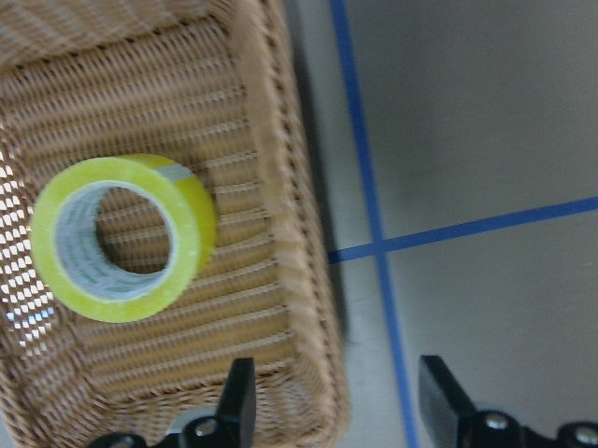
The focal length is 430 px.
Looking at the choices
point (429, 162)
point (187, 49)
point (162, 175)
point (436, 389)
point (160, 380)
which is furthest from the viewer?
point (160, 380)

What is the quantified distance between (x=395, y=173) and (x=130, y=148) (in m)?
0.190

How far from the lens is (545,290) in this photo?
0.332 meters

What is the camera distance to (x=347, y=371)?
1.150 ft

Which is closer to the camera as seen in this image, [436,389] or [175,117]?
[436,389]

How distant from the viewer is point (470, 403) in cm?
12.1

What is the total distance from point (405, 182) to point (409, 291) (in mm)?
86

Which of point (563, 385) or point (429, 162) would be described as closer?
point (429, 162)

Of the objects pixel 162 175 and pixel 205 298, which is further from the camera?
pixel 205 298

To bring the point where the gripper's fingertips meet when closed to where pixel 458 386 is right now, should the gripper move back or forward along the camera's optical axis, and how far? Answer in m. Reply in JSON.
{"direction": "back", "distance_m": 0.031}

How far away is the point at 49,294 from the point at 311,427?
0.211m

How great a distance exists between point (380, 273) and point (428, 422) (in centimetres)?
19.2

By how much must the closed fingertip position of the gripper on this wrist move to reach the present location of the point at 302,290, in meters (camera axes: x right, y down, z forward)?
(-0.012, -0.015, 0.120)

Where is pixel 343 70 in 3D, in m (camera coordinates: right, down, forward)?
(0.028, -0.105, 0.298)

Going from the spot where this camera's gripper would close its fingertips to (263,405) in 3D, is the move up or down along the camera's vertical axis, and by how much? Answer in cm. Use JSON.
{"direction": "down", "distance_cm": 7.6}

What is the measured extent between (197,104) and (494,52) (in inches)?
8.09

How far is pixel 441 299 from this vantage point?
336 mm

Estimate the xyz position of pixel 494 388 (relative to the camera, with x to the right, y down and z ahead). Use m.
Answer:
(0.157, 0.136, 0.353)

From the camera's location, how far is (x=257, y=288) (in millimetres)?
326

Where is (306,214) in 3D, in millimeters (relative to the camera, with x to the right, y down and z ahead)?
(2, -5, 261)

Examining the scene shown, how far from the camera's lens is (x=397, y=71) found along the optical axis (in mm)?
297

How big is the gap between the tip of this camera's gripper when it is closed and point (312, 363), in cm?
14.9

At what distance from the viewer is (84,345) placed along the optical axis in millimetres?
331

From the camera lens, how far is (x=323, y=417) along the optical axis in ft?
0.961

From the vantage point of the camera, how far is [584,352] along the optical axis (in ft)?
1.126

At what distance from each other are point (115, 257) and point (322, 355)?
0.167m

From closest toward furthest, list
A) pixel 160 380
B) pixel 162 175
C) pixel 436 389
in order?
pixel 436 389 < pixel 162 175 < pixel 160 380
